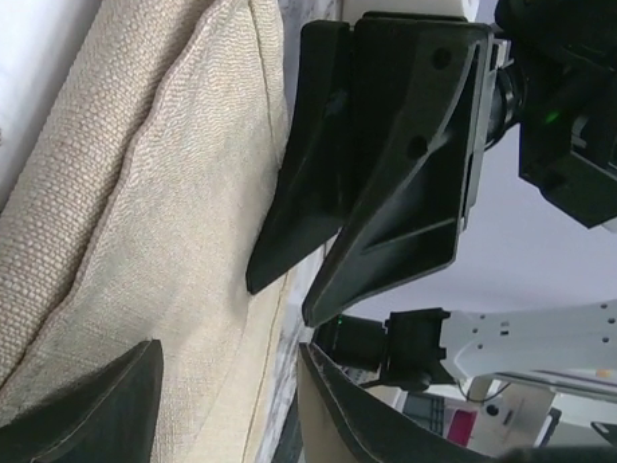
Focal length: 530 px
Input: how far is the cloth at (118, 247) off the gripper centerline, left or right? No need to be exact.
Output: left 23 mm
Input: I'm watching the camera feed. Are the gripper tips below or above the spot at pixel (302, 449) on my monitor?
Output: above
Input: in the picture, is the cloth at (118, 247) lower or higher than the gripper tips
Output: higher
